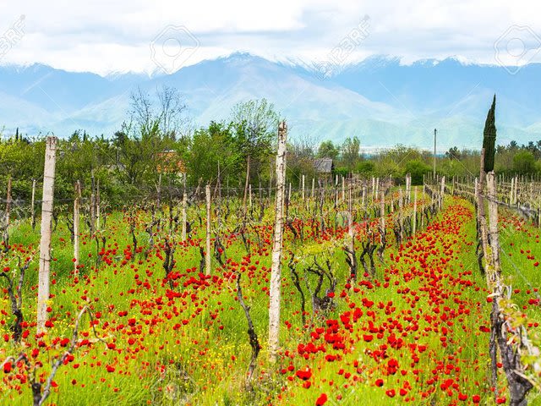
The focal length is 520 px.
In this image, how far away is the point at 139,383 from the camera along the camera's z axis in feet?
17.5

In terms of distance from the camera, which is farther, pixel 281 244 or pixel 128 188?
pixel 128 188

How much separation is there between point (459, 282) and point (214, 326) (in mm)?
4639

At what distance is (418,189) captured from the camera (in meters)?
61.5

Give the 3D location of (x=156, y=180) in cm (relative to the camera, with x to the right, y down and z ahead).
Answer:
(-668, -132, 3056)

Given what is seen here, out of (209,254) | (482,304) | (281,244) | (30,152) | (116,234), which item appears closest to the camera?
(281,244)

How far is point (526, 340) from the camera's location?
12.4 feet

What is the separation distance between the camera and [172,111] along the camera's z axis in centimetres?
7802

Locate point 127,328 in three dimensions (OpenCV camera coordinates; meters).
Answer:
(-1.88, 1.65, 6.81)

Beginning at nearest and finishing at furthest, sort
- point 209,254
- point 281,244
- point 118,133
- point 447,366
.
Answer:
point 447,366
point 281,244
point 209,254
point 118,133

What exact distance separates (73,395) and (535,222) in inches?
679

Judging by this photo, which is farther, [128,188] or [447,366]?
[128,188]

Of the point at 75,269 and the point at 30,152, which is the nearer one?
the point at 75,269

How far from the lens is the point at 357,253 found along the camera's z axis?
42.6 feet

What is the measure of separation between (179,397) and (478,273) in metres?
7.45

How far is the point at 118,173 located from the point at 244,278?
23.1m

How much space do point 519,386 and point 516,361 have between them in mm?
230

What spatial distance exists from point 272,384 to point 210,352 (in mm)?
1077

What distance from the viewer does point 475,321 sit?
7725mm

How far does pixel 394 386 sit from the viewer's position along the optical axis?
16.1 ft

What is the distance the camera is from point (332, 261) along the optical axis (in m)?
11.5

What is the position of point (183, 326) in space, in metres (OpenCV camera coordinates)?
(-1.20, 1.68, 7.11)

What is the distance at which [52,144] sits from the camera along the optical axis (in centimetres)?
721
